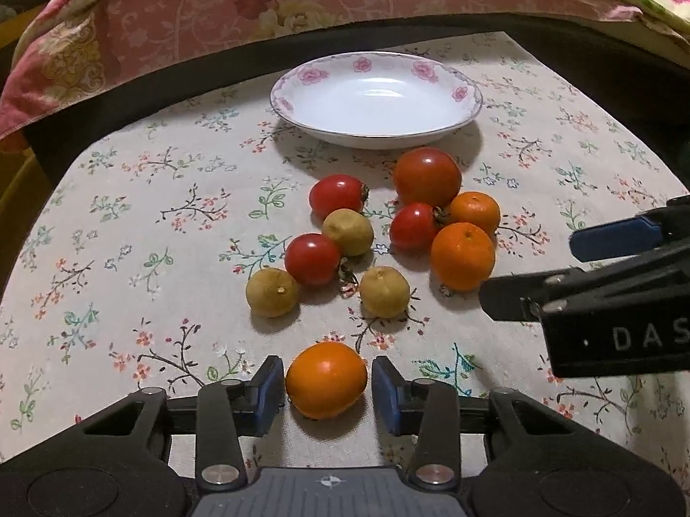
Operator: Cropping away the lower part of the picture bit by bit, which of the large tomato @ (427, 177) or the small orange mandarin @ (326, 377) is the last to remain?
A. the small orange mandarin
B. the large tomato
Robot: B. the large tomato
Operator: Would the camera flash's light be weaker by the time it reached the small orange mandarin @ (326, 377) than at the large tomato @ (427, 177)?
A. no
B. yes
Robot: A. no
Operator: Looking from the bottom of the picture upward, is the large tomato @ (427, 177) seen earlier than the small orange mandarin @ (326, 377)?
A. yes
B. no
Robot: B. no
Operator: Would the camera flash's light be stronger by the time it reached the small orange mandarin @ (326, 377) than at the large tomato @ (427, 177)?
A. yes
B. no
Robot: A. yes
